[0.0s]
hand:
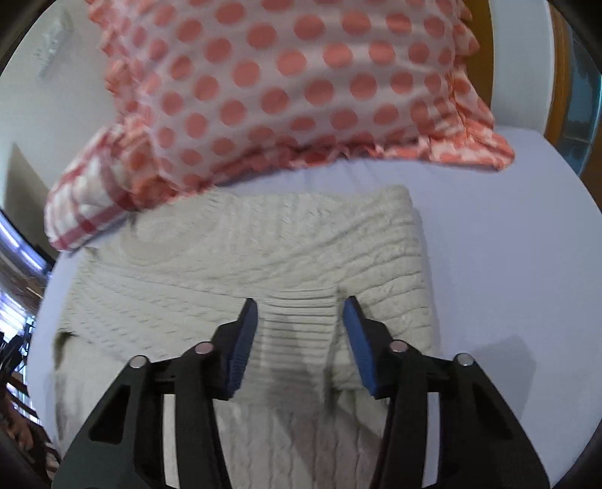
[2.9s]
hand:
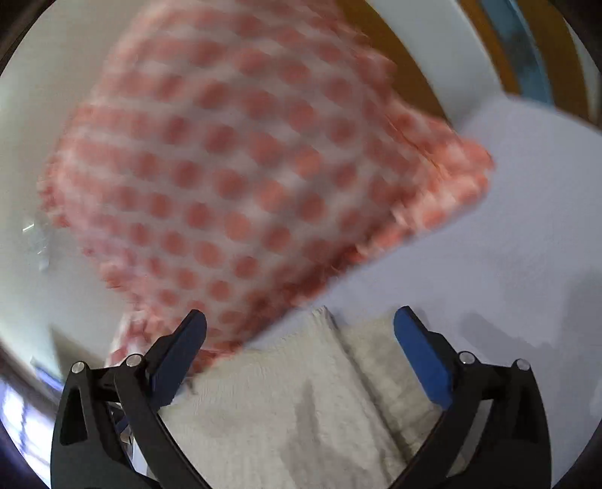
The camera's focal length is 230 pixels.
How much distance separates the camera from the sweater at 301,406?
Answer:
16.8 cm
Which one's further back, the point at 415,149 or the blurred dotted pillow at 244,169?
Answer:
the point at 415,149
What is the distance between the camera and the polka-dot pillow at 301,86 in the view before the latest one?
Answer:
17.4 cm
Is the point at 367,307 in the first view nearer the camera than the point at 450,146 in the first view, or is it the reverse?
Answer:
the point at 367,307 in the first view
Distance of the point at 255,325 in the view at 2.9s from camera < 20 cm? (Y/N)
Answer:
N
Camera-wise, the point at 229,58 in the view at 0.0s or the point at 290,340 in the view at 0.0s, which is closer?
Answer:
the point at 290,340 in the view at 0.0s
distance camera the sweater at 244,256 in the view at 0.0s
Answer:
18.8 cm
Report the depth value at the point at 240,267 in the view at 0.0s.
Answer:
18.2 cm
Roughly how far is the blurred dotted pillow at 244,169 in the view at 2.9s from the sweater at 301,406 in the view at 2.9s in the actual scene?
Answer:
20.9 cm
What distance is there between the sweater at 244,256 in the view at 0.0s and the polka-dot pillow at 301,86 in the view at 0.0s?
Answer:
16.0 cm
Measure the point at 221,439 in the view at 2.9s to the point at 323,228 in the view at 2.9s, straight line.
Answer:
26.8 cm
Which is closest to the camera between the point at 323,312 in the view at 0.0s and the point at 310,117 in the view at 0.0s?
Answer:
the point at 323,312 in the view at 0.0s
